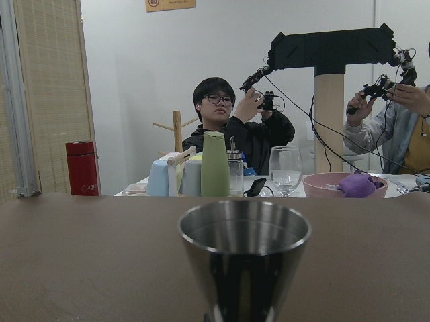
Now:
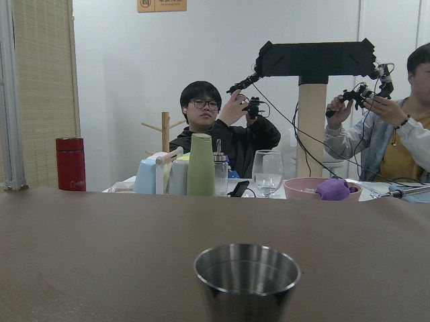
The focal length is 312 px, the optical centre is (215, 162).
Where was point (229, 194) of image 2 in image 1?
[245, 193]
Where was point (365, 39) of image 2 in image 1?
[383, 24]
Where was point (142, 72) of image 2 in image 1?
[153, 71]
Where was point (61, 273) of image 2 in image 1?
[66, 287]
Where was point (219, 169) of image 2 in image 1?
[234, 167]
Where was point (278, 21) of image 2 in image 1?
[290, 11]
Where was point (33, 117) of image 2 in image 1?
[48, 121]
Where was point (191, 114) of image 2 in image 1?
[206, 110]
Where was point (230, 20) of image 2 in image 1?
[241, 14]
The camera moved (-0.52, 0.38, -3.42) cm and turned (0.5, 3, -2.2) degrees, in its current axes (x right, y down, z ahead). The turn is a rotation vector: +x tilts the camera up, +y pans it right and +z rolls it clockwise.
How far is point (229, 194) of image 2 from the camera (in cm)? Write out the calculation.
In image 1: (245, 193)
Lens distortion: small
Corrected for the turn = (245, 193) rotated by (-0.5, -3, 2.2) degrees = (227, 196)
Disparity in x = 227 - 229 = -2 px, too small to triangulate
Depth ≈ 103.9 cm
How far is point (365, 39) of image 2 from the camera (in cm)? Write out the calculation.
In image 1: (383, 24)
Lens distortion: small
Corrected for the turn = (383, 24) rotated by (-0.5, -3, 2.2) degrees = (367, 37)
Disparity in x = 367 - 365 = 2 px, too small to triangulate
Depth ≈ 114.6 cm
